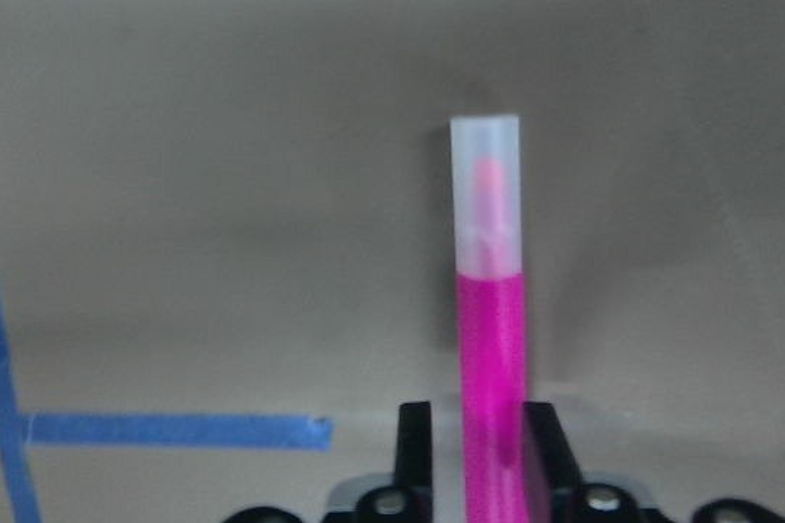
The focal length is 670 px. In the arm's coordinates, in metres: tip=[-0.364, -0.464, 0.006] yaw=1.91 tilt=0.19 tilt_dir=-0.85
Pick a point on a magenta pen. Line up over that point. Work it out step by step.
Magenta pen: pixel (485, 140)
Going straight down, the gripper lands at: (474, 443)
Error right in the picture ≈ 0.002 m
Error up in the picture ≈ 0.071 m
Picture right, in the arm's axes = (cos(yaw), sin(yaw)) = (cos(1.91), sin(1.91)) = (-0.333, 0.943)
Picture up, in the arm's axes = (-sin(yaw), cos(yaw)) = (-0.943, -0.333)
Move = error right * picture right + error up * picture up = 0.002 * (-0.333, 0.943) + 0.071 * (-0.943, -0.333) = (-0.068, -0.022) m
Target = tip + move = (-0.364, -0.464) + (-0.068, -0.022) = (-0.432, -0.486) m
Distance to move = sqrt((-0.068)^2 + (-0.022)^2) = 0.071 m
Lined up before moving (within 0.02 m)? 0.071 >= 0.02, so no
